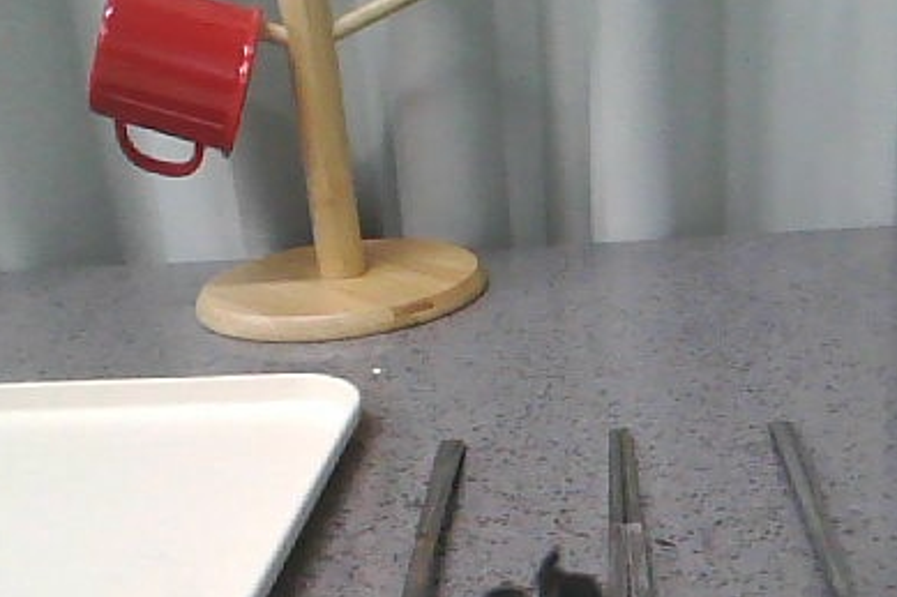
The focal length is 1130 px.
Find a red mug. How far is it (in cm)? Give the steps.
Location: (176, 49)
Edges: (93, 63), (243, 99)
Size in the image = √((243 − 93)² + (99 − 63)²) = 154 px
Real size ≈ 6.7 cm
Distance = focal length × real size / size in the image = 1130 × 6.7 / 154 = 49.2 cm
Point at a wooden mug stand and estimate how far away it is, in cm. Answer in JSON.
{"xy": [335, 289], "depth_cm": 57.4}
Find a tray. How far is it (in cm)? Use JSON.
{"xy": [33, 565], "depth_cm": 35.2}
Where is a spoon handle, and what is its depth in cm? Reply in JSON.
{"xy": [787, 441], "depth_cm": 39.5}
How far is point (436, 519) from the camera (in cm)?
35.6
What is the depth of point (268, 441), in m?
0.427
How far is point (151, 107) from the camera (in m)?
0.522
